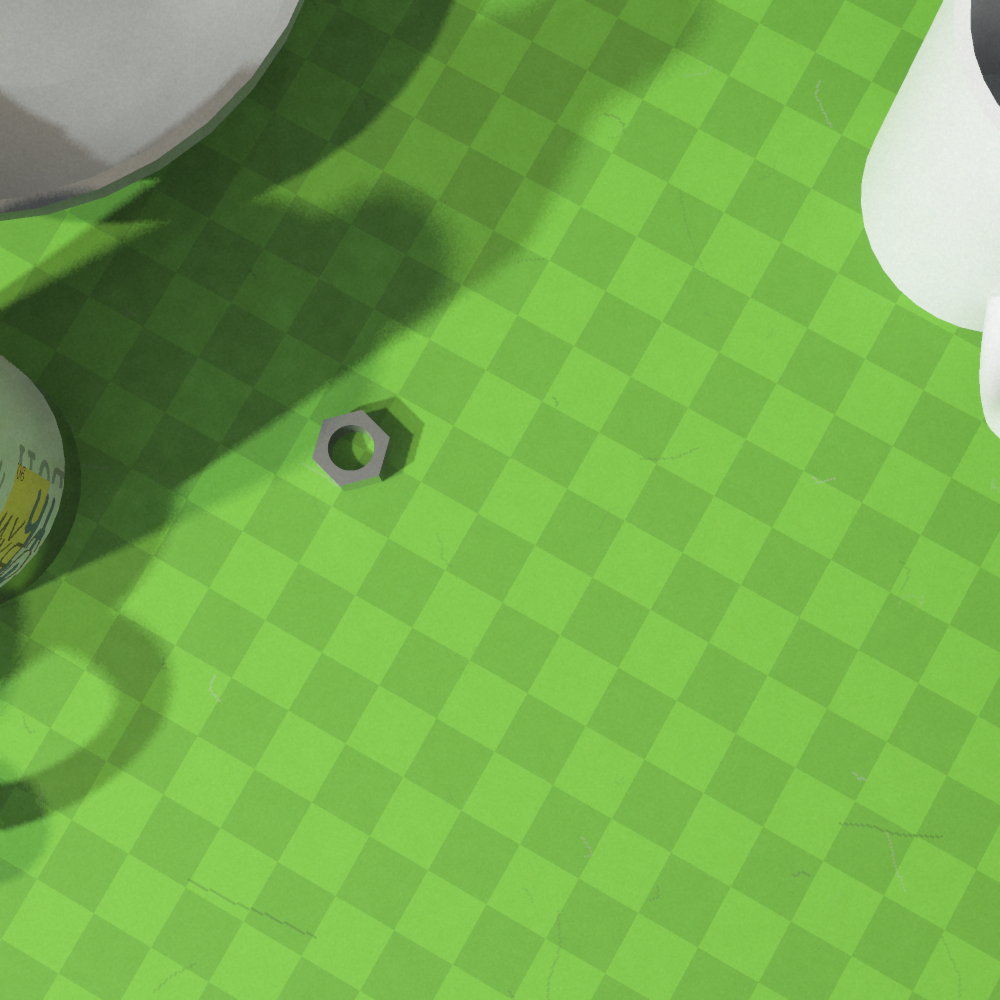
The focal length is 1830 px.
Grasp planning: width of the nut at pixel column 342, row 428? Measure in centimetres.
2.0 centimetres.
Estimate the camera's range to the nut at pixel column 342, row 428. Measure in centimetres.
42.4 centimetres.
